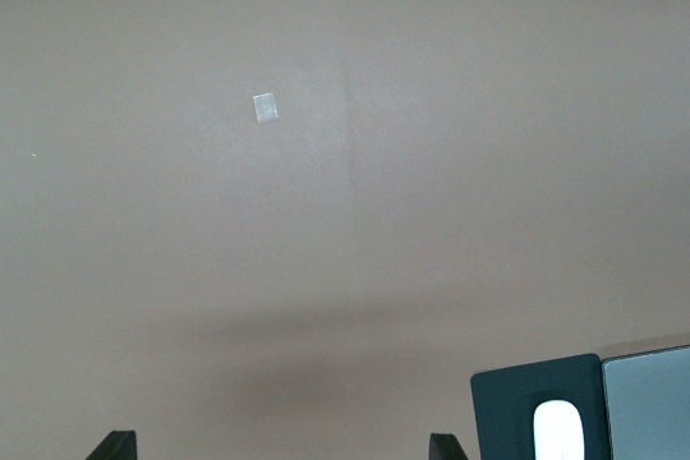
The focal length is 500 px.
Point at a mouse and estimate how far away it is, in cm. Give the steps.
Position in the image: (556, 441)
Endpoints: (535, 444), (585, 441)
Size in pixels = √((585 − 535)² + (444 − 441)²) = 50 px
Real size ≈ 6.2 cm
Depth = focal length × real size ÷ size in pixels = 500 × 6.2 ÷ 50 = 62.0 cm
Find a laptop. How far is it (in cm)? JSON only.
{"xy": [670, 424], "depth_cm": 61.3}
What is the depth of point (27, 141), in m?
0.579
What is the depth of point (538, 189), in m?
0.587
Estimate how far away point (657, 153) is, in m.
0.581
